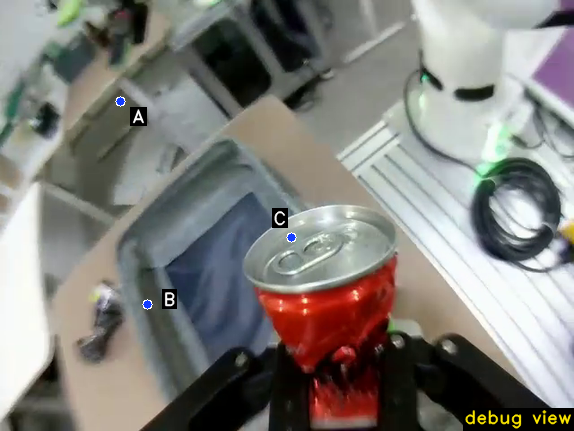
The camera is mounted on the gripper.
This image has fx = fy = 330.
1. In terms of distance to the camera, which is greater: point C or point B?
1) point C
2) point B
2) point B
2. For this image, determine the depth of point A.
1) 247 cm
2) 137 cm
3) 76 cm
1) 247 cm
